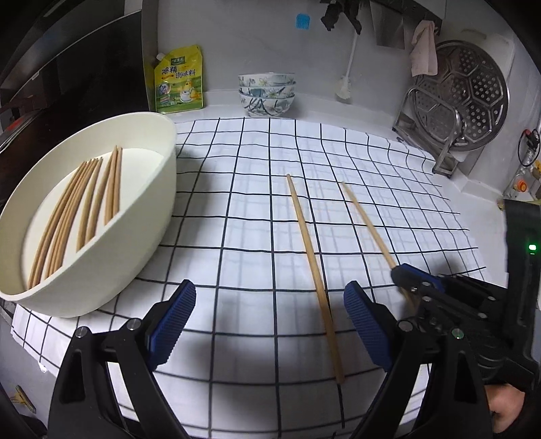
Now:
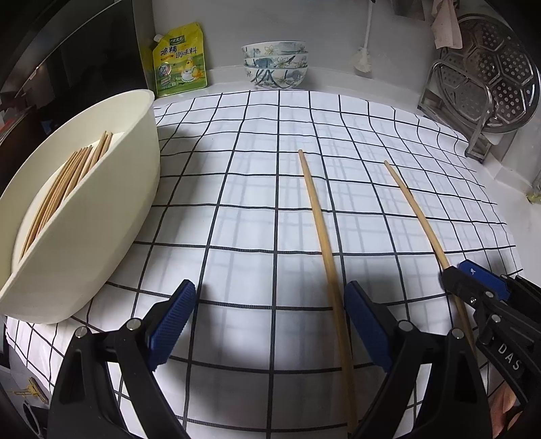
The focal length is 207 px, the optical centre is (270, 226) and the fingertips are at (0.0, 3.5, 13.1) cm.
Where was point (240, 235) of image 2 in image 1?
[246, 239]
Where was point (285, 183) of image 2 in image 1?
[277, 201]
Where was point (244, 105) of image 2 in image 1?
[239, 131]
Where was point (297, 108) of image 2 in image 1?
[285, 135]
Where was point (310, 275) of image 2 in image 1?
[298, 268]
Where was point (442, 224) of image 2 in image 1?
[403, 231]
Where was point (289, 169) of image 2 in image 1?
[279, 190]
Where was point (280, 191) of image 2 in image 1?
[273, 207]
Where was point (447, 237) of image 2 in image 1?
[406, 241]
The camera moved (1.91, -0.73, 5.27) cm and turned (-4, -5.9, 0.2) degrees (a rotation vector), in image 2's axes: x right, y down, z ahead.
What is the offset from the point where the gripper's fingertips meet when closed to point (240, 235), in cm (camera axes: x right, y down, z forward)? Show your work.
Match in image 1: (246, 239)
Lens distortion: small
With the camera's turn undone = (246, 239) rotated by (4, 5.9, -0.2) degrees = (267, 225)
Shift in x = 267 − 240 = 27 px
Pixels from centre = 267 − 270 = -3 px
Depth = (focal length × move right − pixels from centre × move ahead) ÷ shift = (207 × 1.91 − (-3) × 5.27) ÷ 27 = (395.37 − (-15.81)) ÷ 27 = 411.18 ÷ 27 = 15.2 cm
Right of the camera = (x − centre x) × depth ÷ focal length = (240 − 270) × 15.2 ÷ 207 = -2.2 cm
Down from the camera = (y − centre y) × depth ÷ focal length = (235 − 226) × 15.2 ÷ 207 = 0.7 cm
From the fingertips = (right, down, depth) − fingertips = (-2.2, 0.7, 15.2) − (0.0, 3.5, 13.1) = (-2.2, -2.8, 2.1) cm
Between the fingers? no
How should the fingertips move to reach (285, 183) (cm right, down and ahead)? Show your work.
Match in image 1: (277, 201)
Lens distortion: small
With the camera's turn undone = (277, 201) rotated by (4, 5.9, -0.2) degrees = (299, 186)
Shift in x = 299 − 285 = 14 px
Pixels from centre = 299 − 270 = 29 px
Depth = (focal length × move right − pixels from centre × move ahead) ÷ shift = (207 × 1.91 − 29 × 5.27) ÷ 14 = (395.37 − 152.83) ÷ 14 = 242.54 ÷ 14 = 17.3 cm
Right of the camera = (x − centre x) × depth ÷ focal length = (285 − 270) × 17.3 ÷ 207 = 1.3 cm
Down from the camera = (y − centre y) × depth ÷ focal length = (183 − 226) × 17.3 ÷ 207 = -3.6 cm
From the fingertips = (right, down, depth) − fingertips = (1.3, -3.6, 17.3) − (0.0, 3.5, 13.1) = (1.3, -7.1, 4.2) cm
Between the fingers? no
